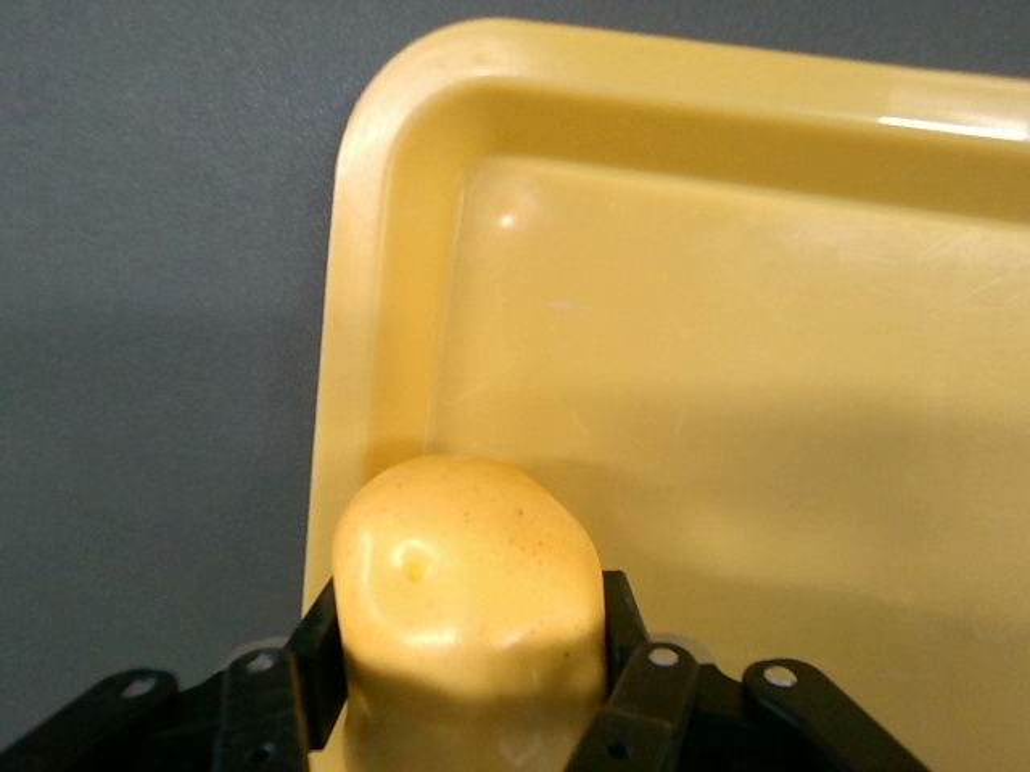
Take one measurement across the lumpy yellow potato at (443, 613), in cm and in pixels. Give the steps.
Real size ≈ 5.4 cm
Edge pixels: (338, 613), (602, 613)
Apparent size = 602 - 338 = 264 px
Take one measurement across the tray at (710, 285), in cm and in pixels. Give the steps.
Real size ≈ 15.6 cm
Edge pixels: (665, 629), (730, 48)
Apparent size = √((730 - 665)² + (629 - 48)²) = 585 px
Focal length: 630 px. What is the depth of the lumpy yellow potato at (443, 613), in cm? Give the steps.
Depth = focal length × real size / apparent size = 630 × 5.4 / 264 = 12.9 cm
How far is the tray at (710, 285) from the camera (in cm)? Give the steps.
Depth = focal length × real size / apparent size = 630 × 15.6 / 585 = 16.8 cm
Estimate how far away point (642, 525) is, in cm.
18.3
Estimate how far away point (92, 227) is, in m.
0.186
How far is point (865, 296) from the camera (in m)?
0.168
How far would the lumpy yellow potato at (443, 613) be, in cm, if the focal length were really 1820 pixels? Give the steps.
Depth = focal length × real size / apparent size = 1820 × 5.4 / 264 = 37.2 cm
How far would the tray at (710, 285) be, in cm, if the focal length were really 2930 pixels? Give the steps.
Depth = focal length × real size / apparent size = 2930 × 15.6 / 585 = 78.1 cm
